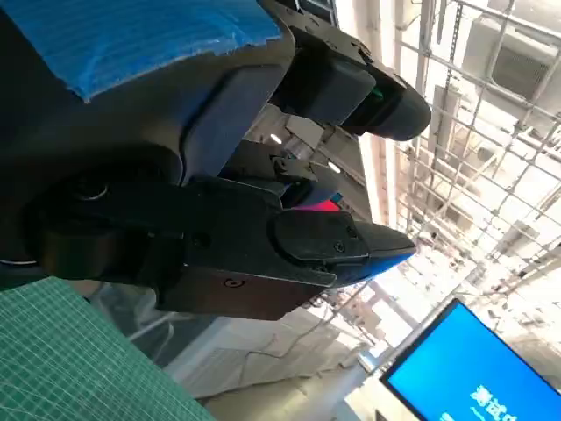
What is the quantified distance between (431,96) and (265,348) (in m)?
2.862

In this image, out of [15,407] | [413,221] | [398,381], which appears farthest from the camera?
[413,221]

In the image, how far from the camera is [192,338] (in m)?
1.222

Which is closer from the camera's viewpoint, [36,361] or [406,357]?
[36,361]

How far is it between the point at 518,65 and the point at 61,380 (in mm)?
3016

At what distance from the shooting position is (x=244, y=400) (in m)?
1.703

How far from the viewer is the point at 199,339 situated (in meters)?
1.214

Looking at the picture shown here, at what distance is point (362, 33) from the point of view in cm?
296.1

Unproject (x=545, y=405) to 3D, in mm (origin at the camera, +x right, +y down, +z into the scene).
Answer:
(732, 530, 939)

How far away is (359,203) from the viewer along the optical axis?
4.418 metres

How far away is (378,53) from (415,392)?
113.05 inches

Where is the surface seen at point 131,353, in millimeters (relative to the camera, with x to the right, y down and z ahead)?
(-177, 168, 409)

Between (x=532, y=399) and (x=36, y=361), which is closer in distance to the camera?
(x=36, y=361)

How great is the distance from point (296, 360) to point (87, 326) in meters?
1.875

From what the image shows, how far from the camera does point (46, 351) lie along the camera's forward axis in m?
0.303

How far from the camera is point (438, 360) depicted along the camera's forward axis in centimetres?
95.8

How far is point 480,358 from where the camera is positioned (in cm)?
97.5

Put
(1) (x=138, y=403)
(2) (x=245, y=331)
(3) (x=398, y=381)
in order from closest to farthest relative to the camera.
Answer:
(1) (x=138, y=403) → (3) (x=398, y=381) → (2) (x=245, y=331)

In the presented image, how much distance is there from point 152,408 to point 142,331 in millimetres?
972

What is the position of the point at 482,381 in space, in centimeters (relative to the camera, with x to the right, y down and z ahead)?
(57.2, 47.6, 95.7)

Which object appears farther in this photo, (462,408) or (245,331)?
(245,331)

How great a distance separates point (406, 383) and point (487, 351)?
10.59 inches

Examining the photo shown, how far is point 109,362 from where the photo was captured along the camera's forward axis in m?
0.361
